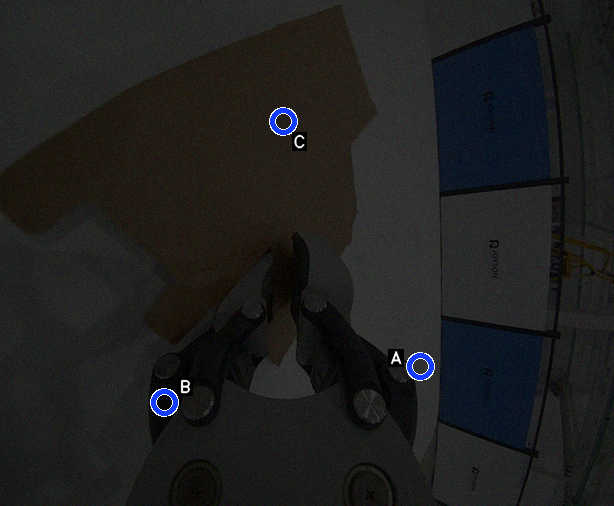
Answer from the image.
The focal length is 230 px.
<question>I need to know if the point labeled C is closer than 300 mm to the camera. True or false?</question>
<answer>True</answer>
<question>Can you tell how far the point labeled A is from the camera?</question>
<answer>Roughly 366 mm</answer>
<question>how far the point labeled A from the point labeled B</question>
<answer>Roughly 422 mm</answer>
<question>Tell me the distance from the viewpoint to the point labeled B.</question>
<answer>Roughly 63 mm</answer>
